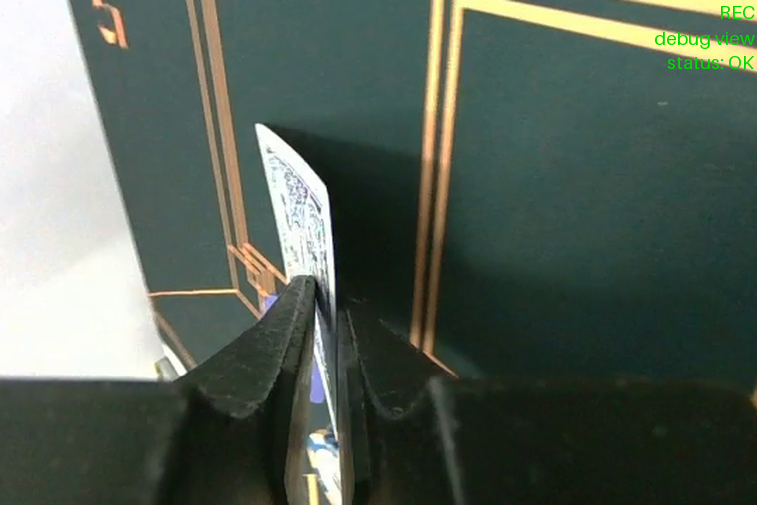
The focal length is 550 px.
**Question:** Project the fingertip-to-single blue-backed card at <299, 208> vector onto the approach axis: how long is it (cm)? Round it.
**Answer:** Approx. 2 centimetres

